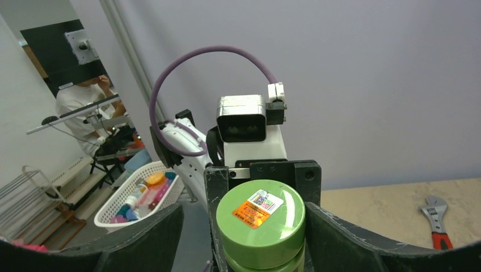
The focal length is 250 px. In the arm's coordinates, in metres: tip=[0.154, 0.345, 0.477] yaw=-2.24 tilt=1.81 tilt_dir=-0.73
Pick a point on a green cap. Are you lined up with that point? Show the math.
Green cap: at (261, 209)
Going straight down, the gripper lands at: (240, 199)
Error right in the picture ~ 0.011 m
Error up in the picture ~ -0.011 m
Picture right, in the arm's axes = (cos(yaw), sin(yaw)) = (cos(-2.24), sin(-2.24)) = (-0.620, -0.784)
Picture up, in the arm's axes = (-sin(yaw), cos(yaw)) = (0.784, -0.620)
Move = error right * picture right + error up * picture up = 0.011 * (-0.620, -0.784) + (-0.011) * (0.784, -0.620) = (-0.015, -0.002) m
New position = tip + move = (0.154, 0.345) + (-0.015, -0.002) = (0.139, 0.343) m
Length of the move = sqrt((-0.015)**2 + (-0.002)**2) = 0.015 m
Lined up (within 0.02 m)? 0.015 < 0.02, so yes
